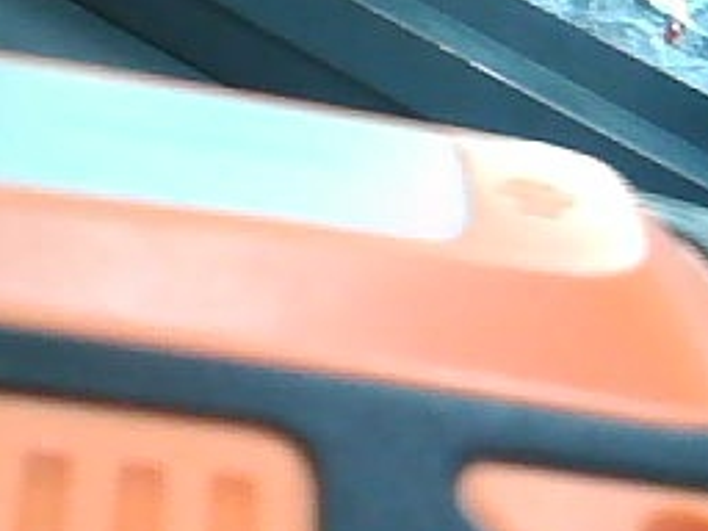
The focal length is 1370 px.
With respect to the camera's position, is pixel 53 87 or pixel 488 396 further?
pixel 53 87

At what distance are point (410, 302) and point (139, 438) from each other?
0.054ft

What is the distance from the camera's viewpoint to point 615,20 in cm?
141.7

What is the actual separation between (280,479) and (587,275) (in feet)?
0.077

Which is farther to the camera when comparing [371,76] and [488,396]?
[371,76]

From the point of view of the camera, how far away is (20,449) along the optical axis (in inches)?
2.36

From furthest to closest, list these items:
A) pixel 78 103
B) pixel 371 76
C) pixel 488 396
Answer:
pixel 371 76 → pixel 78 103 → pixel 488 396

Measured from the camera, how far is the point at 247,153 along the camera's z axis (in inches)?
3.38

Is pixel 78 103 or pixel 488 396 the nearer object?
pixel 488 396

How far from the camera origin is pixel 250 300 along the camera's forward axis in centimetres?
6.9

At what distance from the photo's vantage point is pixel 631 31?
1408 millimetres

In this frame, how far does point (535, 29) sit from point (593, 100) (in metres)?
0.066

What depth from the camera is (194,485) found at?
6.0cm

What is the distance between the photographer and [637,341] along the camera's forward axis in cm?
7.1

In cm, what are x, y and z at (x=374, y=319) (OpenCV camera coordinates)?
(0.1, 0.3, 6.9)

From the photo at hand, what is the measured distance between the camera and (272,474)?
6.1 centimetres

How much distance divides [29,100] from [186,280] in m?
0.025

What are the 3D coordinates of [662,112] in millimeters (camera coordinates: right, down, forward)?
(210, -104, 940)

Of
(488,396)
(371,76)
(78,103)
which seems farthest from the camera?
(371,76)

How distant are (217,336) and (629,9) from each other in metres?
1.404

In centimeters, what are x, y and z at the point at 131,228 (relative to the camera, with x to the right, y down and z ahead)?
(-1.2, -0.2, 7.3)

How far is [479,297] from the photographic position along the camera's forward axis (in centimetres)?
7.2
